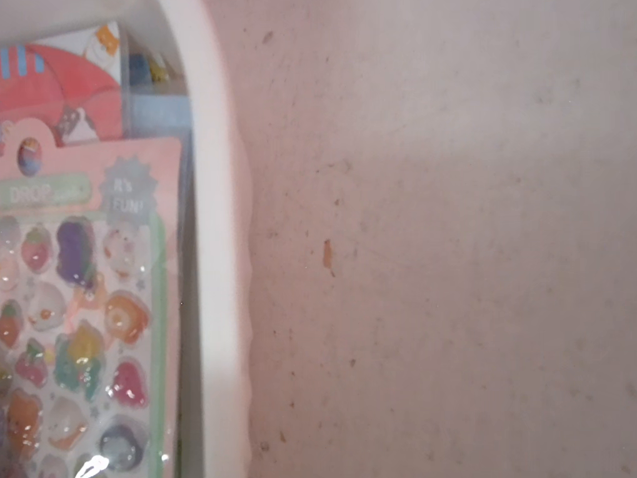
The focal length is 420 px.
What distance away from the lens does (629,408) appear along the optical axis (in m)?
0.112

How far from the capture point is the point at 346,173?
12.2cm

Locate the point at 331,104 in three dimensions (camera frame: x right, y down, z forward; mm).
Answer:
(2, -35, 123)

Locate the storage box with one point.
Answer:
(210, 151)

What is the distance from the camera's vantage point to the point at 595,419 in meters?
0.113

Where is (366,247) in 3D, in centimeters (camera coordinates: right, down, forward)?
(1.2, 0.2, 12.1)

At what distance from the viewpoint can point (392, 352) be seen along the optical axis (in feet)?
0.389

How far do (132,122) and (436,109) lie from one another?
0.079 m

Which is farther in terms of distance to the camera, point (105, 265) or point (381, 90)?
point (381, 90)

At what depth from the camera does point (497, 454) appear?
11.5 cm

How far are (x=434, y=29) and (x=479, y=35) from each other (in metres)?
0.011

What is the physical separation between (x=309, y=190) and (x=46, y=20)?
81mm

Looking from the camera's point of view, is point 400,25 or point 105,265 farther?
point 400,25

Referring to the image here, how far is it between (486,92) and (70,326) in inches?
4.80

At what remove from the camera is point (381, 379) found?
0.389 ft

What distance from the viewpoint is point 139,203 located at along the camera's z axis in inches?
3.92

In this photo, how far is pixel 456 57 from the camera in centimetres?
12.1
